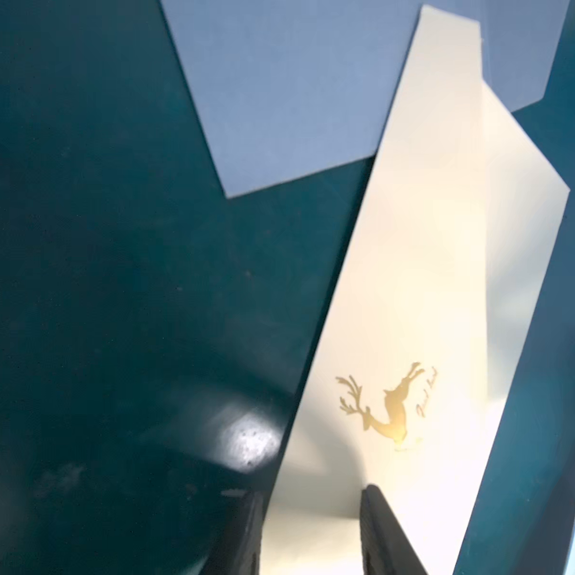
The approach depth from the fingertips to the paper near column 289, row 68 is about 31 millimeters.
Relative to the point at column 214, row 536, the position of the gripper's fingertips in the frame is higher.
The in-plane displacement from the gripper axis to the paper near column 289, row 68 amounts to 5 millimeters left and 101 millimeters up.
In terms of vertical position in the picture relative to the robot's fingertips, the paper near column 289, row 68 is further up.
